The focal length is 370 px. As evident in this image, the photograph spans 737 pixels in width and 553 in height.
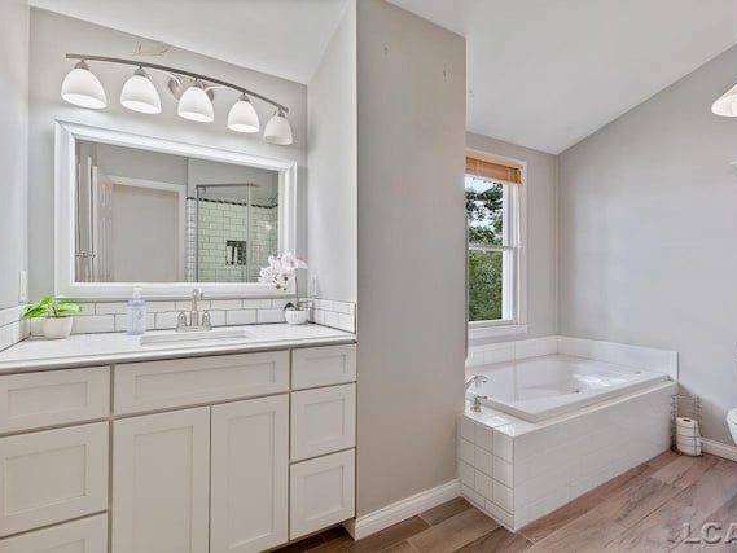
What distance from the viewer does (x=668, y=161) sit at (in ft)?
8.66

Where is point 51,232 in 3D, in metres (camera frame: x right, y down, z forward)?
(-1.36, -0.19, 1.56)

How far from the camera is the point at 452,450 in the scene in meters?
1.93

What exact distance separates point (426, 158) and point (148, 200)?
1.38 m

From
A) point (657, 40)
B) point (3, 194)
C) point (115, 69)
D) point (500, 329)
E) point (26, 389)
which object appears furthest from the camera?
point (500, 329)

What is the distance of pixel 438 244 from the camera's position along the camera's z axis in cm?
189

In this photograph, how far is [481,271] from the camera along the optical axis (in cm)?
305

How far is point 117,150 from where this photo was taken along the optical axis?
67.5 inches

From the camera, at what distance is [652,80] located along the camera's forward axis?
2.57 meters

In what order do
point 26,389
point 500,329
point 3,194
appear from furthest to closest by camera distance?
point 500,329
point 3,194
point 26,389

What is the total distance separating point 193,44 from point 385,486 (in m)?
2.31

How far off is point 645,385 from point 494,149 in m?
1.96

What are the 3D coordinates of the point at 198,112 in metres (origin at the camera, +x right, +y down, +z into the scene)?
(-0.82, -0.80, 1.78)

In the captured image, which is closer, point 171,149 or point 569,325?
point 171,149

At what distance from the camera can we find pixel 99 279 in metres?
1.65

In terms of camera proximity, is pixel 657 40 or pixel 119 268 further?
pixel 657 40

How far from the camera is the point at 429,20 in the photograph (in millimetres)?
1835

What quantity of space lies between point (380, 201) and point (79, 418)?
1.35 m

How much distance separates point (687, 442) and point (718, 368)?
51 centimetres

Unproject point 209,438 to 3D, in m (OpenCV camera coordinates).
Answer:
(-0.57, 0.57, 1.30)

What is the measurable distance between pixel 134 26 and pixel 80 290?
48.5 inches

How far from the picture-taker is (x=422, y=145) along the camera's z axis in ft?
6.03

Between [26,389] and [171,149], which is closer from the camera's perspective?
[26,389]
